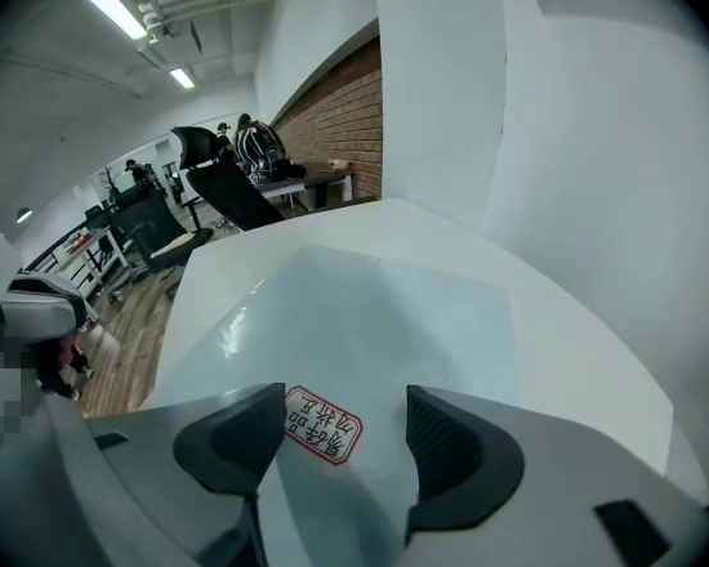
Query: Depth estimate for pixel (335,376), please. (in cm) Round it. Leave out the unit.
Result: 13
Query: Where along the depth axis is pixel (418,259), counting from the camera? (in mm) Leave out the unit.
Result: 319
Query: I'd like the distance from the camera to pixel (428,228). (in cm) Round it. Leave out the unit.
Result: 41
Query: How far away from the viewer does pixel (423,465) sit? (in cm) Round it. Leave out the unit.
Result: 6
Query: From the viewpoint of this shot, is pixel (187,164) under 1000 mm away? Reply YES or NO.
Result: YES
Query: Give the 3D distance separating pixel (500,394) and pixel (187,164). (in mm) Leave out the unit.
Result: 1004
